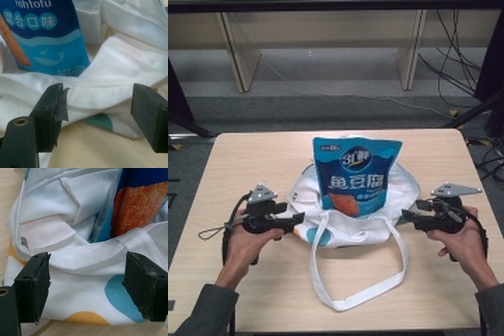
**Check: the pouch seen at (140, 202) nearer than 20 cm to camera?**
yes

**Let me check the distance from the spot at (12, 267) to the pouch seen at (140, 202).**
15.3 cm

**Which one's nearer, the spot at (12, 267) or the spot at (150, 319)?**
the spot at (150, 319)

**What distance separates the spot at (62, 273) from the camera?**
15.6 cm

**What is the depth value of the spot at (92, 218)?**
21.4 cm

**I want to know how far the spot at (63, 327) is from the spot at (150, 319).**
10.6 cm

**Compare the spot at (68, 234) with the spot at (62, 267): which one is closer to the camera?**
the spot at (62, 267)

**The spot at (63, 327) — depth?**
15.5 cm

